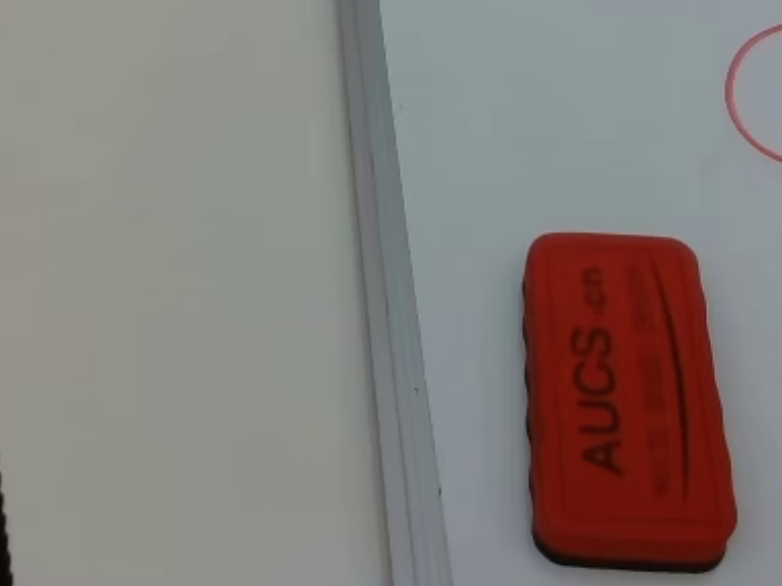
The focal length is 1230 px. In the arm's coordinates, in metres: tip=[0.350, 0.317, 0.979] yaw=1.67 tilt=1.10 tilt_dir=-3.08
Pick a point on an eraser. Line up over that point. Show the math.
Eraser: at (627, 395)
Spot straight below the gripper: below the picture
Gap right in the picture ≈ 0.089 m
Gap up in the picture ≈ 0.129 m
Picture right, in the arm's axes = (cos(yaw), sin(yaw)) = (cos(1.67), sin(1.67)) = (-0.099, 0.995)
Picture up, in the arm's axes = (-sin(yaw), cos(yaw)) = (-0.995, -0.099)
Move = gap right × picture right + gap up × picture up = 0.089 × (-0.099, 0.995) + 0.129 × (-0.995, -0.099) = (-0.137, 0.076) m
Goal = tip + move = (0.350, 0.317) + (-0.137, 0.076) = (0.213, 0.393) m
Distance to move = √((-0.137)² + 0.076²) = 0.157 m
Already lined up (within 0.02 m)? 0.157 ≥ 0.02, so no
